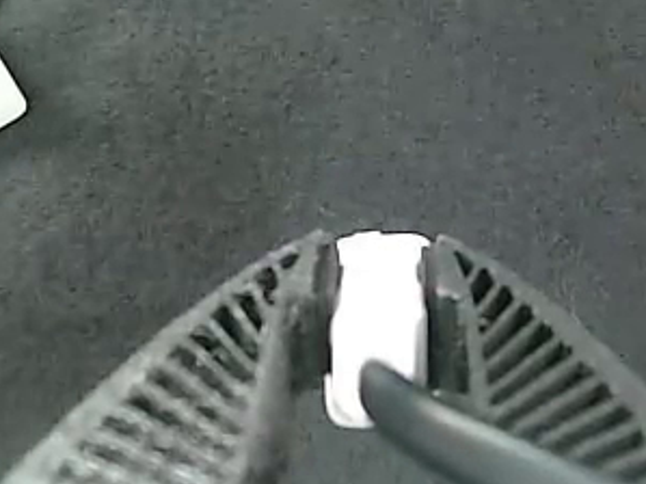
Prompt: Is the surface at (379, 316) out past 10 inches from the camera? (yes/no)
Response: No.

Prompt: Could you work out the distance between the surface at (366, 269) and the surface at (357, 441)? Tell me briefly.
Response: About 4 inches, straight-line.

Prompt: What's the distance to the surface at (366, 269) from the camera position? Tell me briefly.
Response: It's about 5 inches away.

